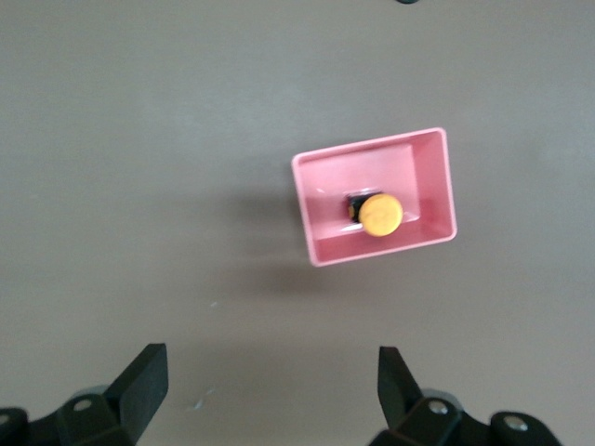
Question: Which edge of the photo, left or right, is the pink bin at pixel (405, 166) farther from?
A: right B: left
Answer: B

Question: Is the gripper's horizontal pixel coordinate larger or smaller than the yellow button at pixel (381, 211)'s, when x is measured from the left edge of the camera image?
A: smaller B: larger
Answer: A

